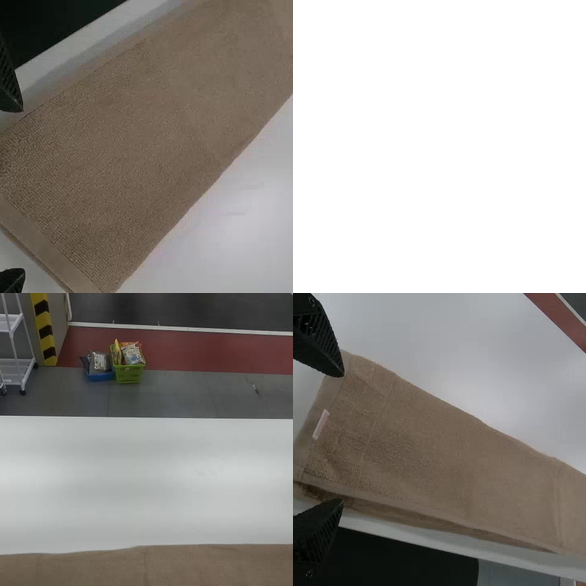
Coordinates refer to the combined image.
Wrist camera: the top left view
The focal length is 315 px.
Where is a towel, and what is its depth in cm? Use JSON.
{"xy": [144, 143], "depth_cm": 30.5}
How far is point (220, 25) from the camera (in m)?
0.360
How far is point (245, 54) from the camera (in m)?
0.380
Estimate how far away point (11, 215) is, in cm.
24.5
